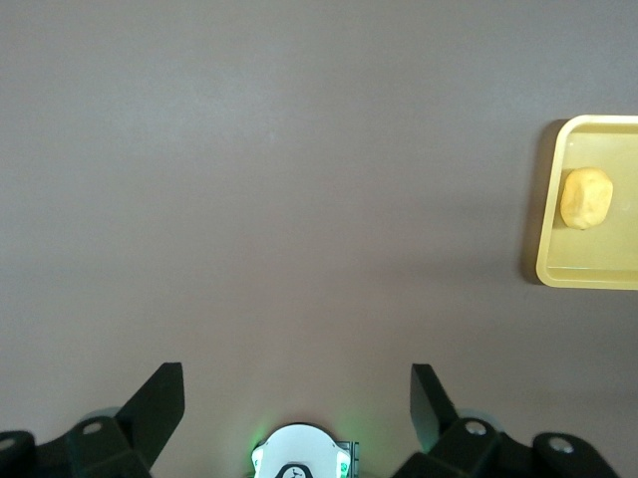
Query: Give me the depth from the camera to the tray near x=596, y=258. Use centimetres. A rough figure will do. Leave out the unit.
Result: 61
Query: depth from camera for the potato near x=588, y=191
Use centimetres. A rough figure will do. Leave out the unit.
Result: 55
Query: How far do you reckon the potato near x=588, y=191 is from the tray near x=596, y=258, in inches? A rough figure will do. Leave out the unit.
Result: 5
